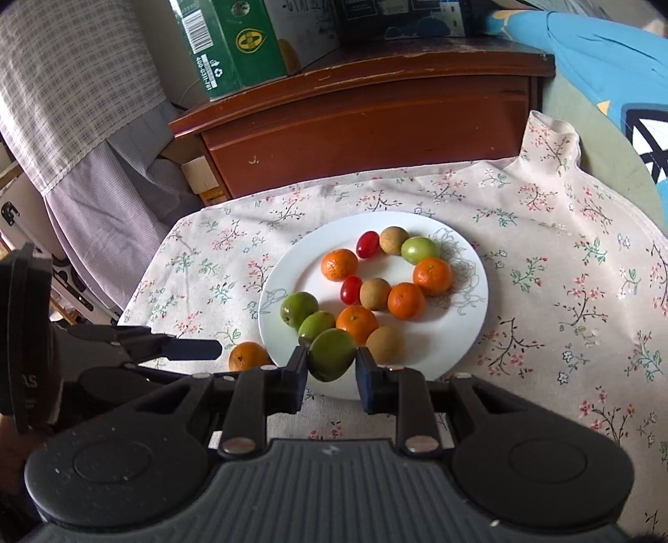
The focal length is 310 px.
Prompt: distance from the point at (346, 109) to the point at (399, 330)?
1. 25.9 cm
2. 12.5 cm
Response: 1.

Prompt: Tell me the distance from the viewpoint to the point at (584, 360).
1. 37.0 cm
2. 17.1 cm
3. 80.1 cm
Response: 2.

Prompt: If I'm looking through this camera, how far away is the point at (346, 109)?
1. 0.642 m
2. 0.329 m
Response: 2.

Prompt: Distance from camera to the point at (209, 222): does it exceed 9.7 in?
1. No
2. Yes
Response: 2.

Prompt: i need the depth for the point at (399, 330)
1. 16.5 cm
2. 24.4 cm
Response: 2.

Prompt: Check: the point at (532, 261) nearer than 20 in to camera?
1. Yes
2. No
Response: 1.

